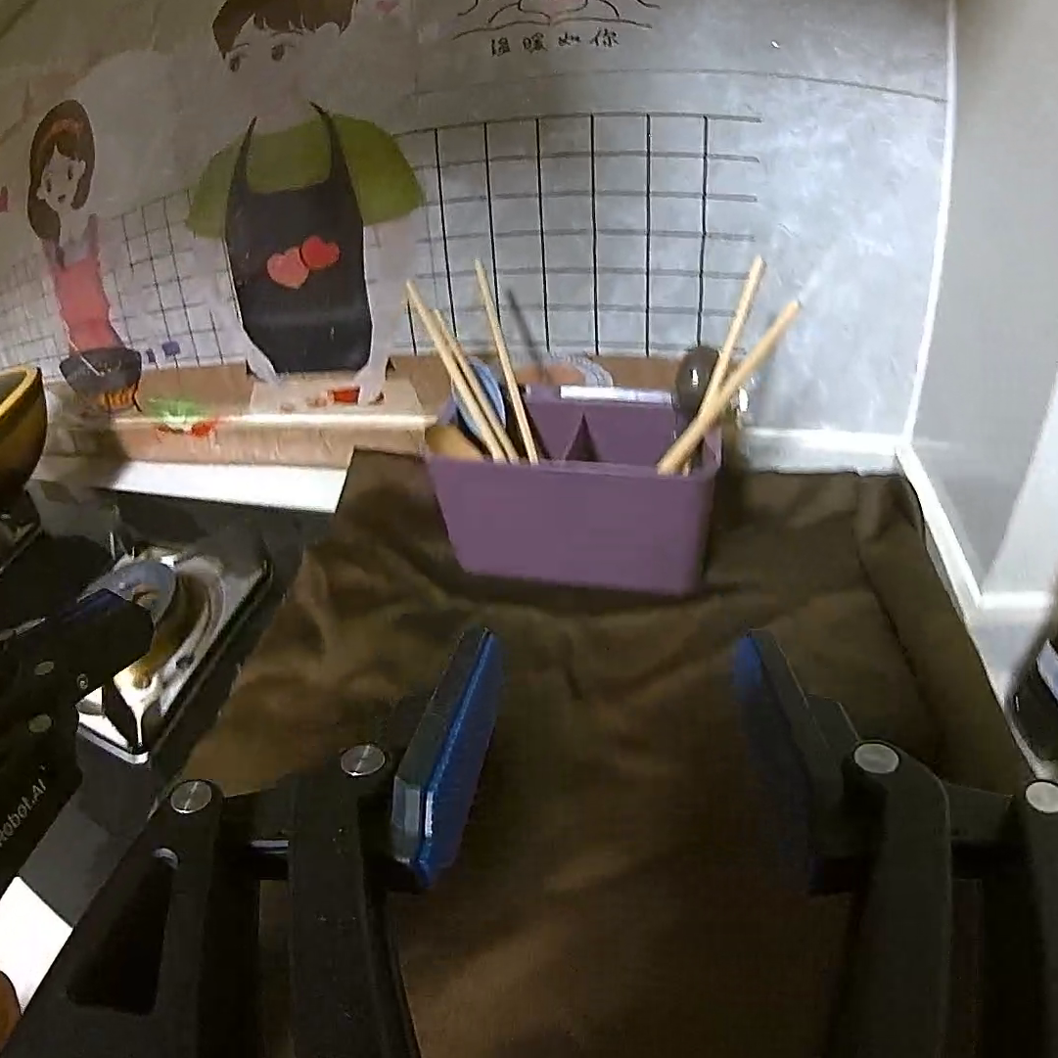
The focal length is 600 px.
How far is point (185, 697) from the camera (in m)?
0.31
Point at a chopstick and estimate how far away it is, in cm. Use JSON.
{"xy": [720, 400], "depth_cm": 38.3}
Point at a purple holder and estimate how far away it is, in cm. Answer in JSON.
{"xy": [590, 515], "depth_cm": 37.7}
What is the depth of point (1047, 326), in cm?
25.0
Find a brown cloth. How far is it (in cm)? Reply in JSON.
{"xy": [618, 935], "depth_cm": 21.7}
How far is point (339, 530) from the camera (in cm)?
44.9
